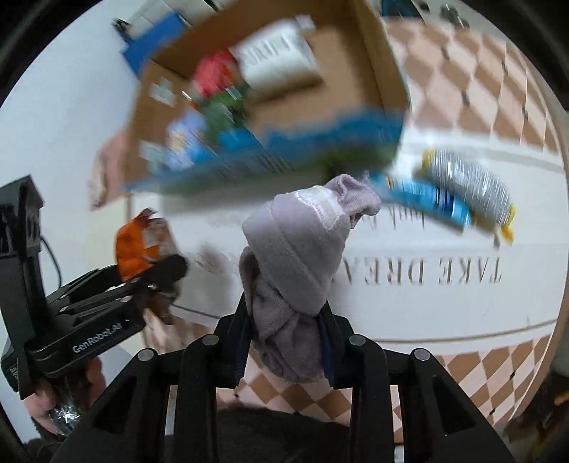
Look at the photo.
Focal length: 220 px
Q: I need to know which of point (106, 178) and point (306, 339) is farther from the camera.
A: Farther: point (106, 178)
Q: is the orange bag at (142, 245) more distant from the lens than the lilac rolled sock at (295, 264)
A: yes
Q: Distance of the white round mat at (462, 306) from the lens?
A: I'd say 158 millimetres.
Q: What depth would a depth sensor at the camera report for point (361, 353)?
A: It's roughly 67 millimetres from the lens.
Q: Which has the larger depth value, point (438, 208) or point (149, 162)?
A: Point (149, 162) is more distant.
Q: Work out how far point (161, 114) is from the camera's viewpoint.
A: Approximately 268 millimetres.
